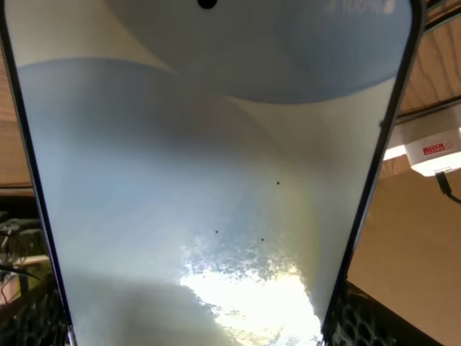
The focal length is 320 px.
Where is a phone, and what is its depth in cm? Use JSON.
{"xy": [208, 107], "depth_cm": 6.3}
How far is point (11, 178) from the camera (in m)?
0.325
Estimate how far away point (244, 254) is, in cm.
7.8
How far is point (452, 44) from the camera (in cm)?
21.0
